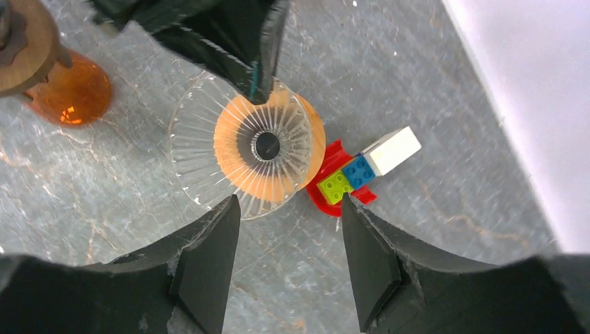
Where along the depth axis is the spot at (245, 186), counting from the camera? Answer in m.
0.261 m.
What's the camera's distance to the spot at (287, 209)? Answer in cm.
41.1 cm.
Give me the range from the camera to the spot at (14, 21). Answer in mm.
234 mm.
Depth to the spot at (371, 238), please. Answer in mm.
93 mm.
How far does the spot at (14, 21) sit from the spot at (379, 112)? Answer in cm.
41.0 cm.
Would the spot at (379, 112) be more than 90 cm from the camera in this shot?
No.
